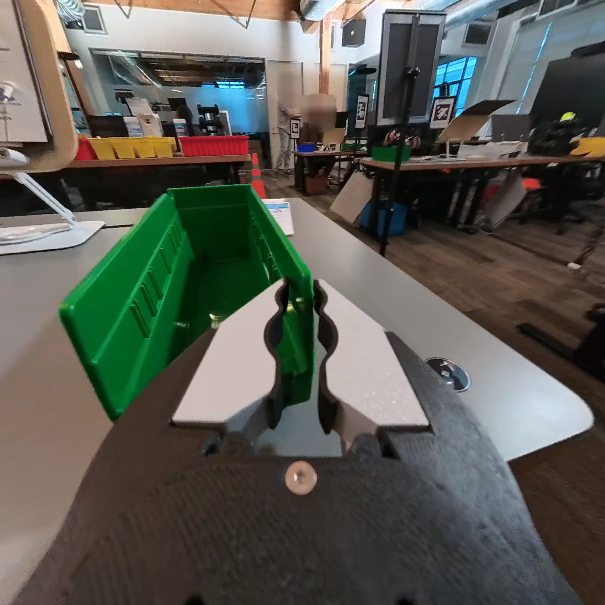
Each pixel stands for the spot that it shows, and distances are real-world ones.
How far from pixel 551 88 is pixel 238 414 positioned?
7.16 m

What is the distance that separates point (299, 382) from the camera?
14.2 cm

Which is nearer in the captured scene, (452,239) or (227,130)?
(452,239)

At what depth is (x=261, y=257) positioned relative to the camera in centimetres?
26.8

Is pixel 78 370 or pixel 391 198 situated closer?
pixel 78 370

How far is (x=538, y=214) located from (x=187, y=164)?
12.306 feet

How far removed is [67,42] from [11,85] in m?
6.96

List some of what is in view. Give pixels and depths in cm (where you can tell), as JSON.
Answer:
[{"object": "top bin", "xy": [137, 314], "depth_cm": 14.7}, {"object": "round grommet", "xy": [448, 373]}]

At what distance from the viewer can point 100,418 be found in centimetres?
17.0

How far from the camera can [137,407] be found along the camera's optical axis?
6.7 centimetres

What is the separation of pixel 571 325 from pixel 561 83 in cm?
556.8

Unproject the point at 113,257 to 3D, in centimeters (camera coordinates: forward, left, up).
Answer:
(13.7, 10.2, 2.4)

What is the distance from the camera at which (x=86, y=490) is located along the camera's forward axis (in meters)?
0.05

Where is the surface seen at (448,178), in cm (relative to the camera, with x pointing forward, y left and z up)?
(220.6, -126.6, 108.0)

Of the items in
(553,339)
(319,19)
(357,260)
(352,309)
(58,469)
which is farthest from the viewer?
(319,19)

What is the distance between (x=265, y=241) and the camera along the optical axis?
229 mm

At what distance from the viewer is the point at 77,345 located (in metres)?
0.10

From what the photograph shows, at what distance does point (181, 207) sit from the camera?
1.051 ft
